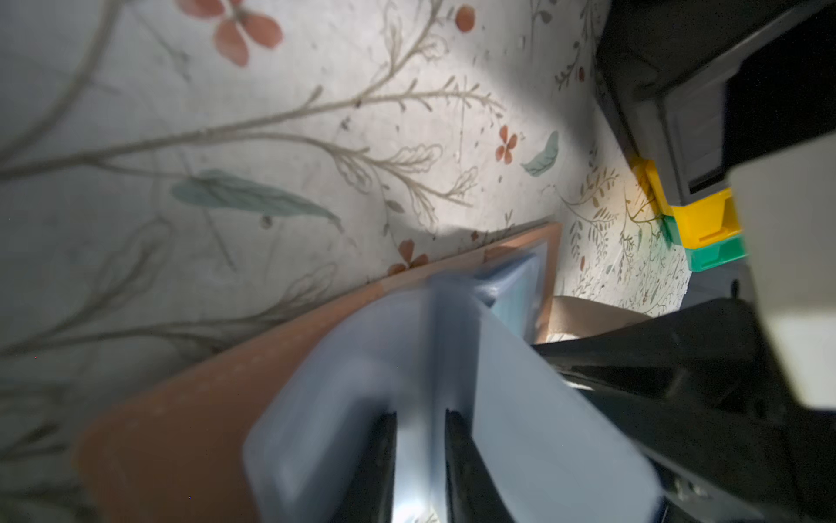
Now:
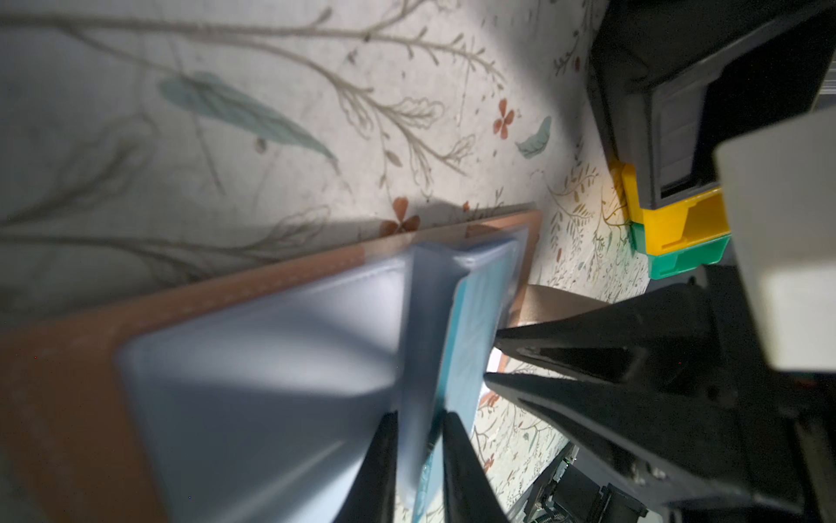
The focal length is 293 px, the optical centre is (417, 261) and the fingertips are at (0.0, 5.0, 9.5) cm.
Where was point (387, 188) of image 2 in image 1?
[391, 235]
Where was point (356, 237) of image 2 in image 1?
[363, 285]
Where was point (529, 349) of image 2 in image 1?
[560, 365]
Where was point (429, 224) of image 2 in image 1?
[438, 258]
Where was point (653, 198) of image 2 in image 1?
[682, 195]
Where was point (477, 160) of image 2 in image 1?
[482, 189]
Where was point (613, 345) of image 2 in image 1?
[650, 364]
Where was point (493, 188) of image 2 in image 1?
[501, 212]
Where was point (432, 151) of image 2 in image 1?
[433, 191]
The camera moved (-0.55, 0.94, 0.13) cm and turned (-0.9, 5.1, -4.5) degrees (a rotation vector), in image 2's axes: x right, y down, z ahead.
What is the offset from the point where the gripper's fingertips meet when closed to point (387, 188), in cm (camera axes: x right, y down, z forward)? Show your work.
Match in image 1: (391, 235)
Lens distortion: small, but non-square pixels can throw off triangulation
Depth by eye ≈ 7.8 cm
Right of the camera = (x - centre x) × depth / focal length = (387 - 417) × 7.8 / 293 = -0.8 cm
Down from the camera = (y - centre y) × depth / focal length = (188 - 261) × 7.8 / 293 = -1.9 cm
From the fingertips = (right, down, depth) - fingertips = (-0.8, -1.9, 7.8) - (0.0, 5.0, 9.5) = (-0.8, -6.9, -1.7) cm
Between the fingers? no
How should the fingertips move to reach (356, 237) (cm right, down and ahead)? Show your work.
Match in image 1: (363, 285)
Lens distortion: small
Corrected for the turn = (363, 285) rotated by (0.9, -5.1, 4.5) degrees = (334, 275)
Disparity in y = 275 - 237 = 38 px
Pixels from centre = 275 - 261 = 14 px
Depth = (focal length × move down - pixels from centre × move ahead) / disparity = (293 × 0.94 - 14 × 0.13) / 38 = (275.42 - 1.82) / 38 = 273.6 / 38 = 7.2 cm
Right of the camera = (x - centre x) × depth / focal length = (356 - 417) × 7.2 / 293 = -1.5 cm
Down from the camera = (y - centre y) × depth / focal length = (237 - 261) × 7.2 / 293 = -0.6 cm
From the fingertips = (right, down, depth) - fingertips = (-1.5, -0.6, 7.2) - (0.0, 5.0, 9.5) = (-1.5, -5.6, -2.3) cm
Between the fingers? no
